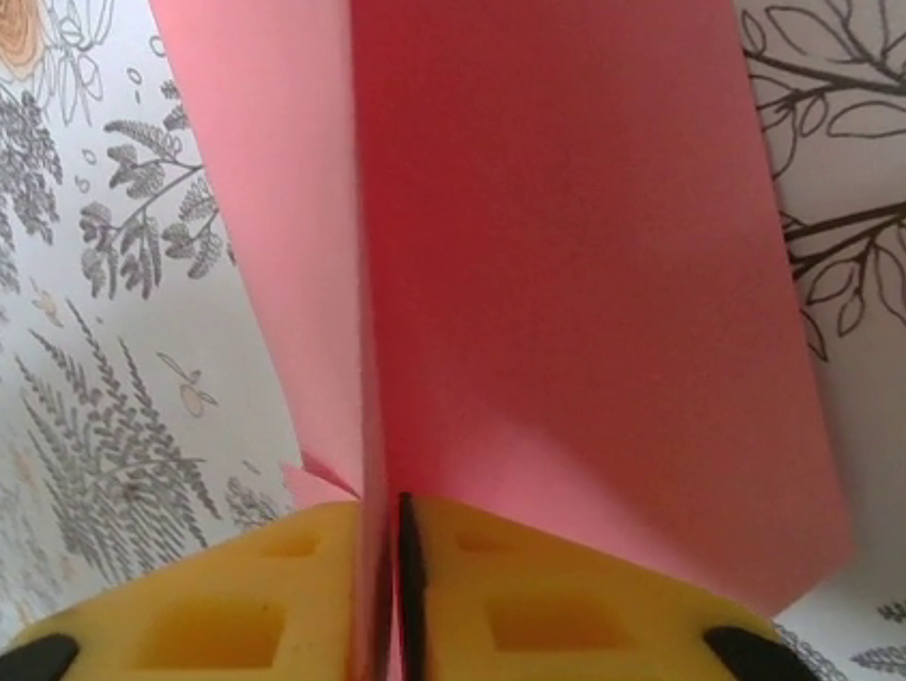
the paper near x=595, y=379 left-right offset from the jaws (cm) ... 2.3 right
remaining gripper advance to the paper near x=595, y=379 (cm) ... 0.6
